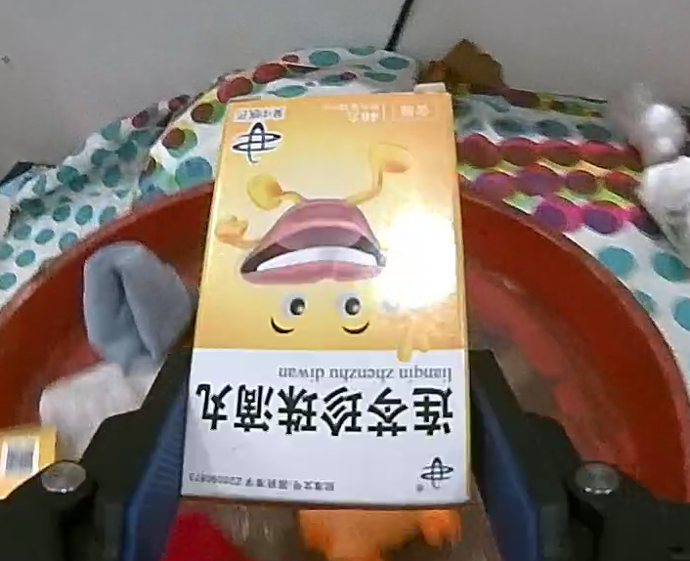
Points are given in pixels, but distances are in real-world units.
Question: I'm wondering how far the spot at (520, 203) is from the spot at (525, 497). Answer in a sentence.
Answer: A straight line from the spot at (525, 497) to the spot at (520, 203) would be 12.3 inches long.

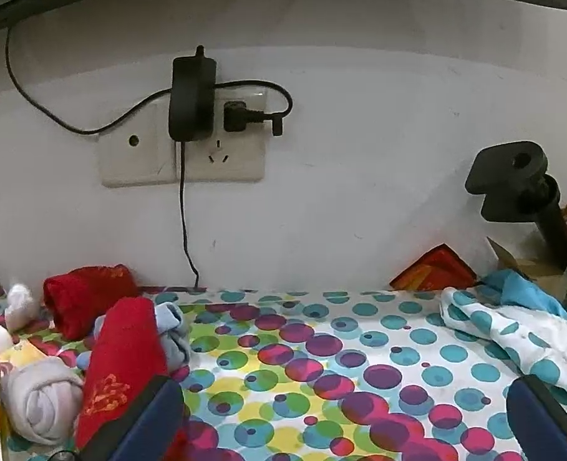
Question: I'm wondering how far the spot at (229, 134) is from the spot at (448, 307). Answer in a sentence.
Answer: A straight line from the spot at (448, 307) to the spot at (229, 134) would be 10.2 inches long.

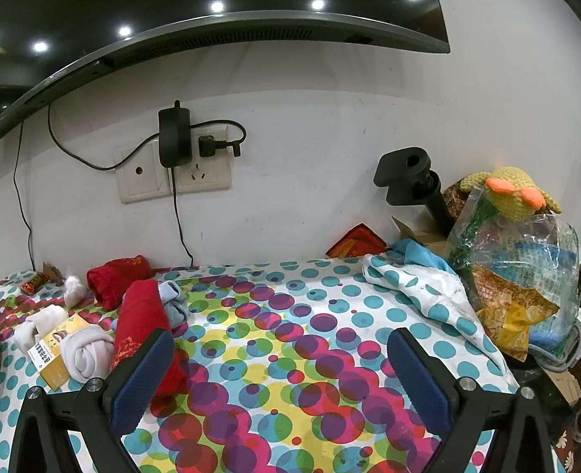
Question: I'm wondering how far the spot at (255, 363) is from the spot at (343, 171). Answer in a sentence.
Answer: A straight line from the spot at (343, 171) to the spot at (255, 363) would be 10.6 inches long.

